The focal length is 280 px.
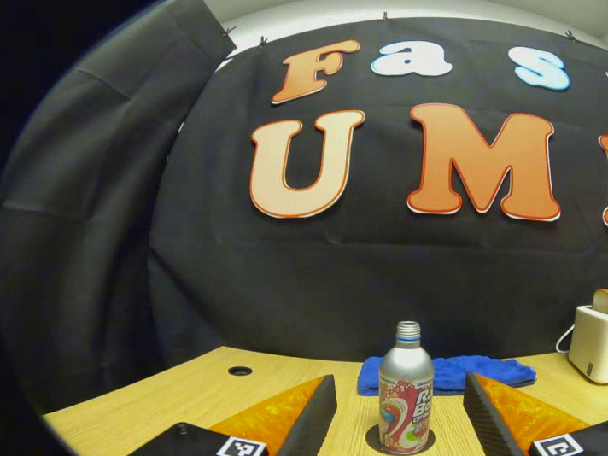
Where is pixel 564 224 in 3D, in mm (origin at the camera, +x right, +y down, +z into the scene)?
(589, -37, 419)

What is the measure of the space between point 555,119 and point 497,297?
0.58 meters

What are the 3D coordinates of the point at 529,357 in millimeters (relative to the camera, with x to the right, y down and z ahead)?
(506, 341, 404)

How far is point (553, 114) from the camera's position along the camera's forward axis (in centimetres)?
44.4

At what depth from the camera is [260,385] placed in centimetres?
43.9

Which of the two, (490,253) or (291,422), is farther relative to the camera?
(490,253)

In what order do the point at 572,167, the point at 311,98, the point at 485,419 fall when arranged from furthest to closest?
the point at 311,98, the point at 572,167, the point at 485,419

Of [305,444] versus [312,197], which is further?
[312,197]

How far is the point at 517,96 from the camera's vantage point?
1.610 feet

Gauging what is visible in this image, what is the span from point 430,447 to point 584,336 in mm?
424

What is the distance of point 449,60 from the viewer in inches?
22.39

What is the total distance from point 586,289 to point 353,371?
628 mm

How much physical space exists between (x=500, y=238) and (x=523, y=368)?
0.32 meters

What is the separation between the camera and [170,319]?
734mm

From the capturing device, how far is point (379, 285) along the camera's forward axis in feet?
1.83

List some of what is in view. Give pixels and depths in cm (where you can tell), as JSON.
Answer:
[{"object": "dark round coaster", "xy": [375, 439], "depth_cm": 24.3}, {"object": "silver water bottle", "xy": [406, 400]}]

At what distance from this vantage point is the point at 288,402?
0.355 feet

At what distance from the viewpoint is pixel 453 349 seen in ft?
1.61
